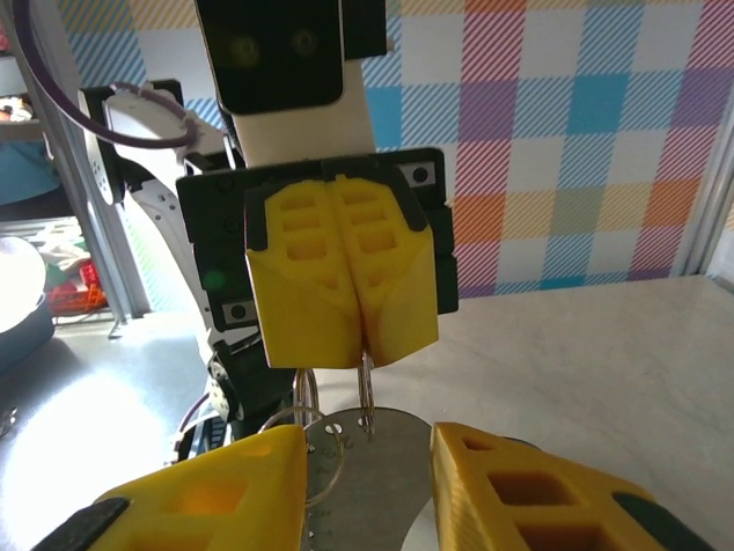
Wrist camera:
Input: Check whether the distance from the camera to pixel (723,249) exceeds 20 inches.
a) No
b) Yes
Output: b
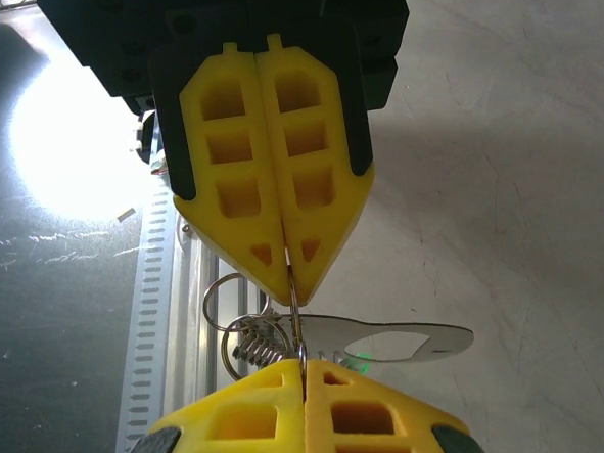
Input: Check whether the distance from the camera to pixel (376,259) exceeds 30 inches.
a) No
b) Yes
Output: a
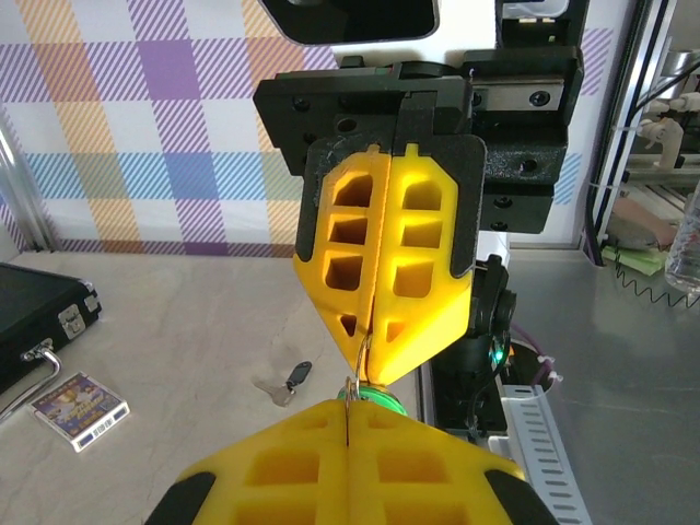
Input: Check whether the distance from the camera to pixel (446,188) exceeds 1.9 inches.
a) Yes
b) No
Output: a
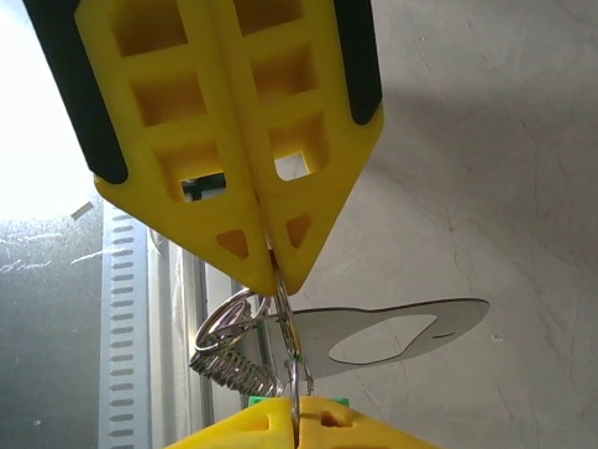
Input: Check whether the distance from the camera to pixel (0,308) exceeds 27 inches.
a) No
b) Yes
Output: a
